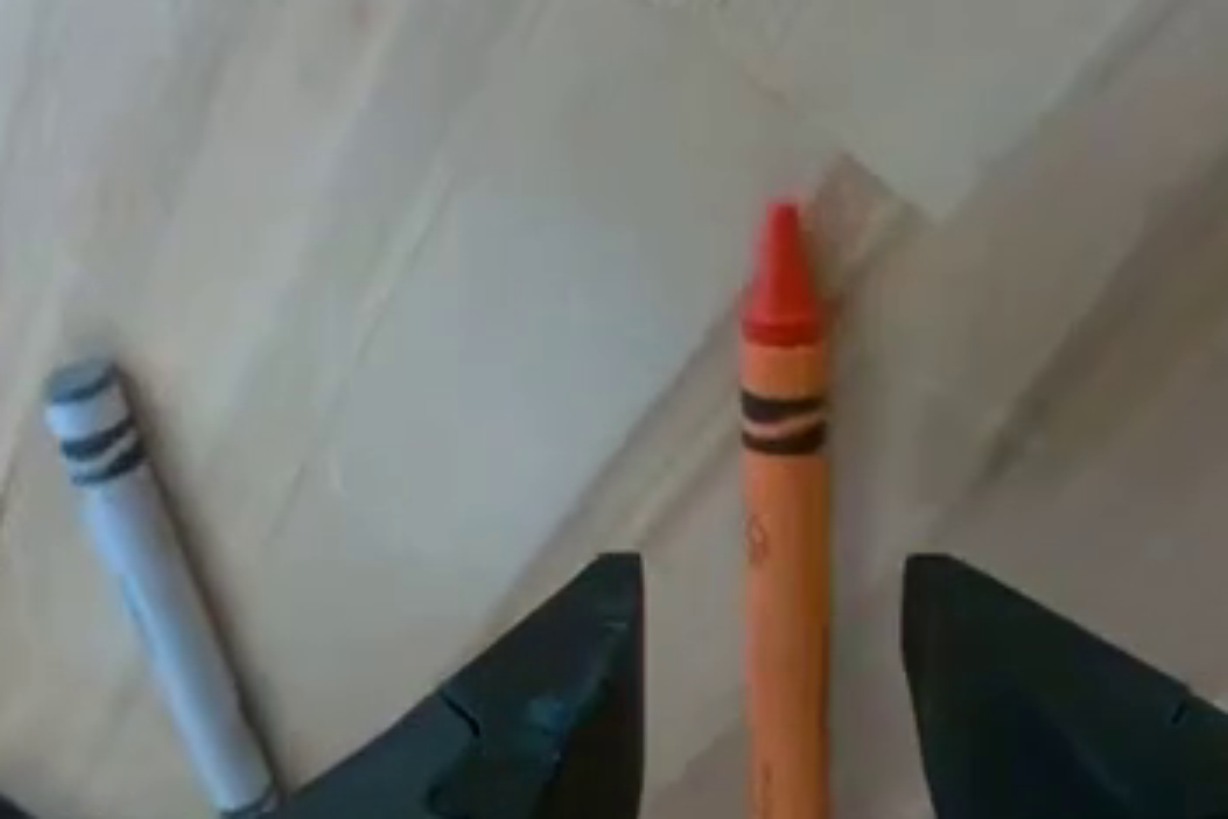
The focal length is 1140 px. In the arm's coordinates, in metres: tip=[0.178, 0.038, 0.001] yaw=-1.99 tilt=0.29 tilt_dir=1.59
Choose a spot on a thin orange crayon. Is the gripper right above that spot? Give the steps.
Thin orange crayon: pixel (774, 558)
Going straight down, the gripper lands at: (809, 563)
Offset right in the picture ≈ -0.004 m
Offset up in the picture ≈ 0.001 m
Picture right, in the arm's axes = (cos(yaw), sin(yaw)) = (cos(-1.99), sin(-1.99)) = (-0.407, -0.913)
Picture up, in the arm's axes = (-sin(yaw), cos(yaw)) = (0.913, -0.407)
Move = offset right · picture right + offset up · picture up = -0.004 · (-0.407, -0.913) + 0.001 · (0.913, -0.407) = (0.003, 0.003) m
New position = tip + move = (0.178, 0.038) + (0.003, 0.003) = (0.181, 0.041) m
Distance to move = √(0.003² + 0.003²) = 0.004 m
Lined up (within 0.02 m)? 0.004 < 0.02, so yes
